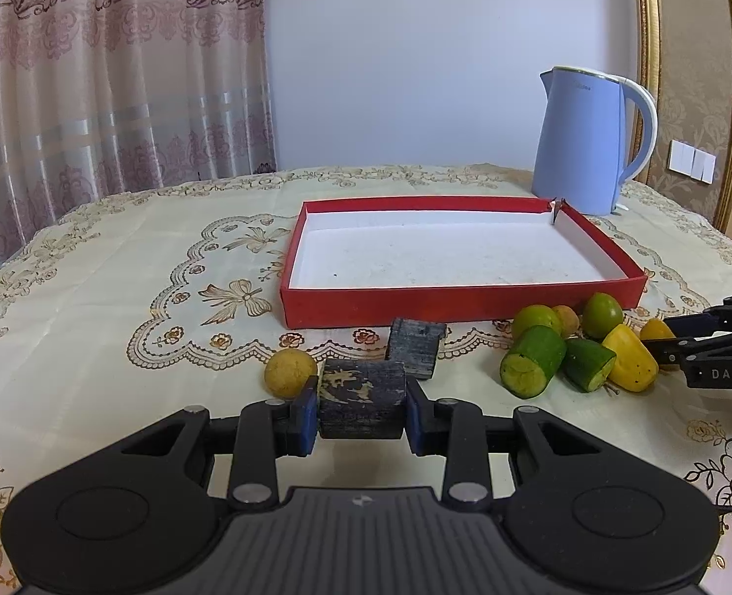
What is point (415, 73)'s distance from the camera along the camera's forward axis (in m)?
1.072

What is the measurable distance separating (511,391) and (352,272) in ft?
0.588

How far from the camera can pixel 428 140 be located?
46.79 inches

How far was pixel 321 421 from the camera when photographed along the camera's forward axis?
0.128 meters

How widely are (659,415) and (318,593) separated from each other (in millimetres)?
255

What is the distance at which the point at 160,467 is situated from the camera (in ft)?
0.206

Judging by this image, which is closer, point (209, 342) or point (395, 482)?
point (395, 482)

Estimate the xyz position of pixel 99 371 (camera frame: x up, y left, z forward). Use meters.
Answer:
(-0.056, 0.202, 0.222)

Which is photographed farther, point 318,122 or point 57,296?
point 318,122

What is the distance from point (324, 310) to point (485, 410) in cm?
12.8

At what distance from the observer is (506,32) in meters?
0.880

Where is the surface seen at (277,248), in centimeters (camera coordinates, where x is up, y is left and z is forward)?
(5.3, 9.4, 38.4)

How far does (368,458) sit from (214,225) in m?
0.379

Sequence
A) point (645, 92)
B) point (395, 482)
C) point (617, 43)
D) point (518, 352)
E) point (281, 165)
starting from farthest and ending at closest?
point (281, 165) > point (617, 43) > point (645, 92) > point (518, 352) > point (395, 482)

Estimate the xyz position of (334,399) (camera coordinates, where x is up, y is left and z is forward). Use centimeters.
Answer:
(-3.6, 1.1, 12.7)

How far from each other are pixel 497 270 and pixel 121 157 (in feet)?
3.275

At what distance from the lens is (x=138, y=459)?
0.064 metres

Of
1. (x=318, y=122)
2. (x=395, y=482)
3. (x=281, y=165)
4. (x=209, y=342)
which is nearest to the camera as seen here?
(x=395, y=482)

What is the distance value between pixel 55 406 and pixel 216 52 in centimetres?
121.9

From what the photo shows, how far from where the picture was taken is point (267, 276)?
0.333m

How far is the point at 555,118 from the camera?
0.476m

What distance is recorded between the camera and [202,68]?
3.124ft
